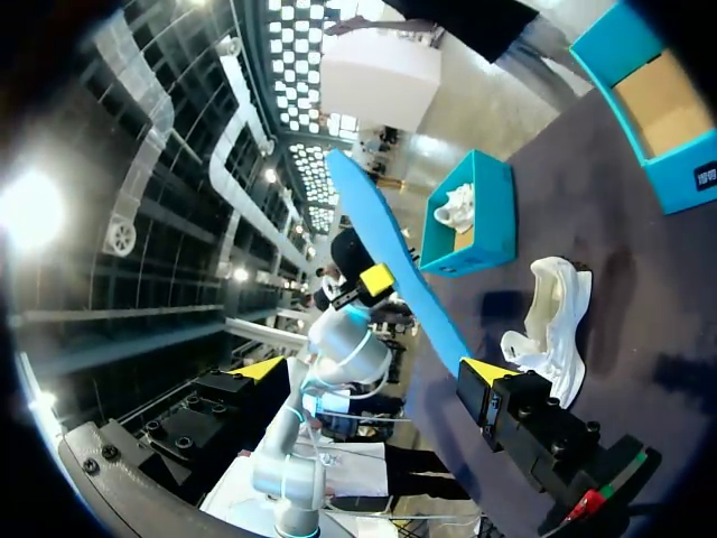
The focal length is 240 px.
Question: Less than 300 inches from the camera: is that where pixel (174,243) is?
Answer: yes

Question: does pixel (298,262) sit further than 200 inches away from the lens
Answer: yes

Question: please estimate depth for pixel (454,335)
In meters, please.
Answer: 0.197 meters, roughly.

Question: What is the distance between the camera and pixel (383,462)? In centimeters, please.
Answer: Its depth is about 99.8 centimeters.

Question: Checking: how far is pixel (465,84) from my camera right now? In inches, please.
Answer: Pixel (465,84) sits about 104.0 inches away.

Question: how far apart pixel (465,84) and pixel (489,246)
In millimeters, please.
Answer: They're about 3854 millimeters apart.

